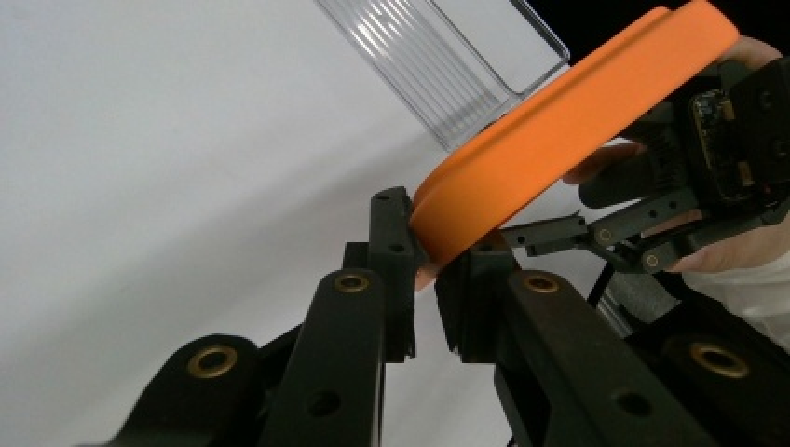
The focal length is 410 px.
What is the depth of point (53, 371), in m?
0.162
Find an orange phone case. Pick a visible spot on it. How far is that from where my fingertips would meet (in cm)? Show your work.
Where the fingertips would meet: pixel (431, 230), depth ≈ 11.2 cm
Orange phone case: pixel (503, 168), depth ≈ 8.1 cm
Ahead = object depth − fingertip depth = 8.1 − 11.2 = -3.1 cm
Right of the fingertips ≈ 1.2 cm
Down from the fingertips ≈ -1.3 cm
Distance = √(ahead² + right² + down²) = √((-3.1)² + 1.2² + (-1.3)²) = 3.6 cm
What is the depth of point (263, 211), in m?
0.229
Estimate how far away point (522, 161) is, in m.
0.081
